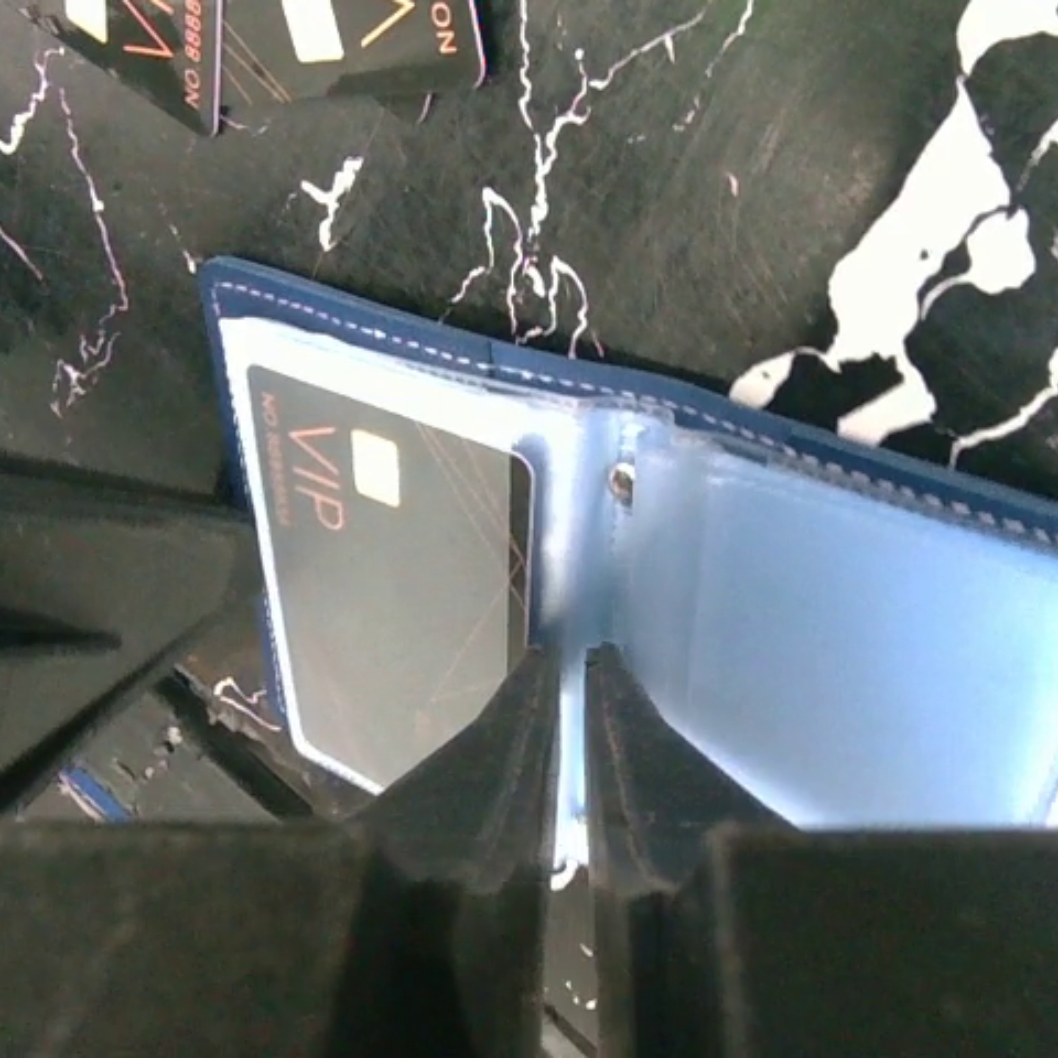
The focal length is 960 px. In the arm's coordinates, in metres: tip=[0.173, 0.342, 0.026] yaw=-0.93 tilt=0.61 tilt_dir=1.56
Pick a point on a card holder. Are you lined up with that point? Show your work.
Card holder: pixel (940, 651)
Spot straight below the gripper: (600, 626)
Error right in the image ≈ 0.052 m
Error up in the image ≈ 0.018 m (as if seen from straight overhead; perspective puts the point's pixel below the landing spot)
Image right, in the arm's axes = (cos(yaw), sin(yaw)) = (cos(-0.93), sin(-0.93)) = (0.598, -0.802)
Image up, in the arm's axes = (-sin(yaw), cos(yaw)) = (0.802, 0.598)
Move = error right · image right + error up · image up = 0.052 · (0.598, -0.802) + 0.018 · (0.802, 0.598) = (0.046, -0.031) m
Target = tip + move = (0.173, 0.342) + (0.046, -0.031) = (0.219, 0.311) m
Distance to move = √(0.046² + (-0.031)²) = 0.055 m
Lined up (within 0.02 m)? 0.055 ≥ 0.02, so no
